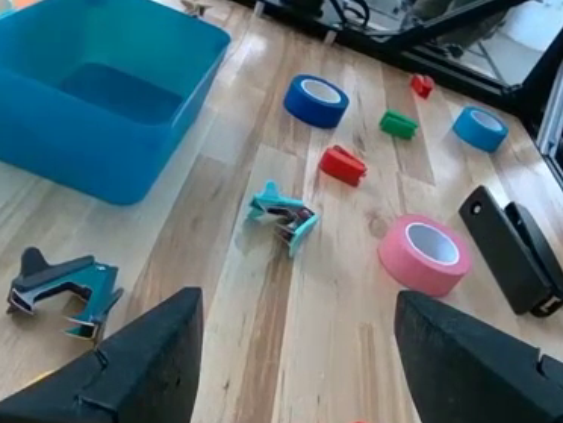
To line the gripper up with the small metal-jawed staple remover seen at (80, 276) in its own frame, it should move 9.8 cm left and 4.7 cm down.
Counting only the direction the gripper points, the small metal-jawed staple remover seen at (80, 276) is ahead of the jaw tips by 12.5 cm.
